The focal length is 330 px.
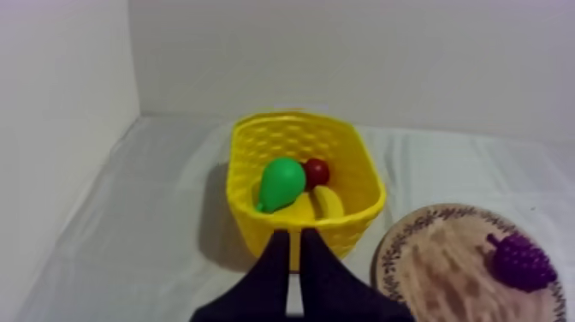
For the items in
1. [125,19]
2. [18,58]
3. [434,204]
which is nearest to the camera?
[18,58]

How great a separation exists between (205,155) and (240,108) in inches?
6.70

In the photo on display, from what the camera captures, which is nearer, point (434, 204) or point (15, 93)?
point (15, 93)

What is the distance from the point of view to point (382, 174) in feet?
1.973

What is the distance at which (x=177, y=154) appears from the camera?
2.062 ft

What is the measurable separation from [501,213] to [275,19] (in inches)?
23.08

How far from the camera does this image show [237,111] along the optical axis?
750 mm

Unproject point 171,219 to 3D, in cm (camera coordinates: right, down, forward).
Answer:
(-18.2, 8.8, 49.3)

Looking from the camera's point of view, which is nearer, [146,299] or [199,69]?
[146,299]

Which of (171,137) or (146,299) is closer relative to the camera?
(146,299)

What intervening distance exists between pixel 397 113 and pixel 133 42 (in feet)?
2.074

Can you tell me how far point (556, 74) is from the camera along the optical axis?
2.044ft

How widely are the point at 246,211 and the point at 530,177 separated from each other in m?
0.639

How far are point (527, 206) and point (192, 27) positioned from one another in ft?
2.581

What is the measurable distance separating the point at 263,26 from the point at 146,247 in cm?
48.0

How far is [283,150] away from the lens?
1.854 feet

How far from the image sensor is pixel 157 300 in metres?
0.378

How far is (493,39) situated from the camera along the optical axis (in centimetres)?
60.9

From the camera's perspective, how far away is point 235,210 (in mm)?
368

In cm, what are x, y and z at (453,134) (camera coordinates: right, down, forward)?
(40.5, -7.3, 73.3)

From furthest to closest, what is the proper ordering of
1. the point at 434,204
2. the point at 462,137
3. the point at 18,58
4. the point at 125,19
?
the point at 462,137, the point at 125,19, the point at 434,204, the point at 18,58

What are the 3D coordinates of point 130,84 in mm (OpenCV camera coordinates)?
(-365, -185, 694)

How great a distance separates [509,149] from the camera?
68.9 cm
